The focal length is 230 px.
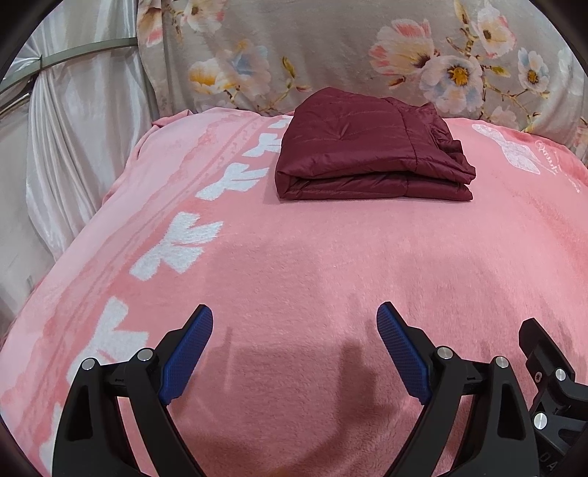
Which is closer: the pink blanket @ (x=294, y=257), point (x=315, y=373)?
Point (x=315, y=373).
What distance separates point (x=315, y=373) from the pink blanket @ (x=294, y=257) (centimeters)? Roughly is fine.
10 cm.
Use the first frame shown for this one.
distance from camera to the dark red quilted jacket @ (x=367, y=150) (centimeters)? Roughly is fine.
22 cm.
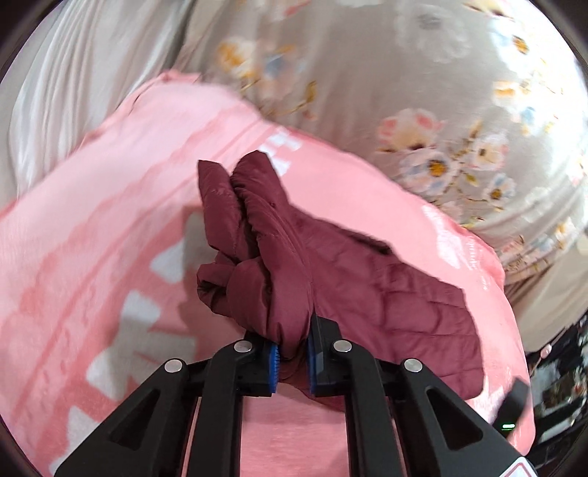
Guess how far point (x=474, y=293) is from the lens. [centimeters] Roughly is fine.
52 cm.
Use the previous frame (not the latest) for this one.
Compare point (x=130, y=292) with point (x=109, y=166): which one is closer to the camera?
Point (x=130, y=292).
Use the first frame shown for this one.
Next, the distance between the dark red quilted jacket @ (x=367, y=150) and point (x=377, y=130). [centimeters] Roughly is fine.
5 cm.
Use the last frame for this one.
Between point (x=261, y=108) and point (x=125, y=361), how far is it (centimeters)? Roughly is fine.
72 cm.
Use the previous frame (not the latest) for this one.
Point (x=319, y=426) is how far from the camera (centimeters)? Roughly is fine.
10 cm.
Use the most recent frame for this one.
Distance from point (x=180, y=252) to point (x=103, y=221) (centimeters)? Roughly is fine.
13 cm.
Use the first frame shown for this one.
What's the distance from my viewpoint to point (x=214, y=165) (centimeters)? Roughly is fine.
40 cm.
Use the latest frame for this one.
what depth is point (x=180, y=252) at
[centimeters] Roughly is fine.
25 cm.
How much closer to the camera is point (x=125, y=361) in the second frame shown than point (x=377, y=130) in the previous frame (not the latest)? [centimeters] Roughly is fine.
10 cm.
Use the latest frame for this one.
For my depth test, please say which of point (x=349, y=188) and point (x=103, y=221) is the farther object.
Point (x=349, y=188).
